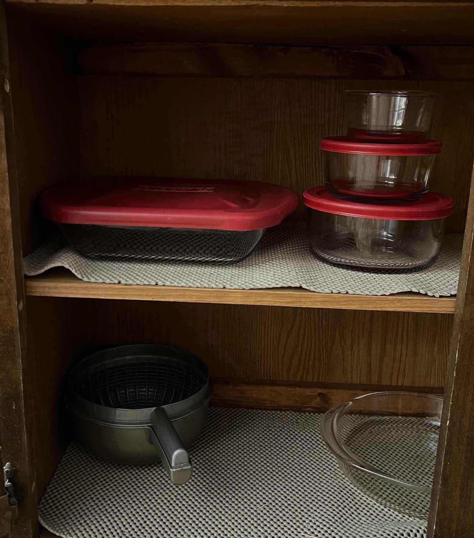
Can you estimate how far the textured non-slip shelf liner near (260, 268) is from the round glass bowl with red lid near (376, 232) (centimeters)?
~15.0 cm.

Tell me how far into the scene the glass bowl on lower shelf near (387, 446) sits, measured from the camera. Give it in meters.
~1.293 m.

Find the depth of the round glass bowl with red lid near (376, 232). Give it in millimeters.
~1101 mm.

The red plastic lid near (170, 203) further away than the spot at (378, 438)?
Nope.

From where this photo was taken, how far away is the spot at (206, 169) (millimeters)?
~1316 mm.

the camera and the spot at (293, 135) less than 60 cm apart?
Nope.

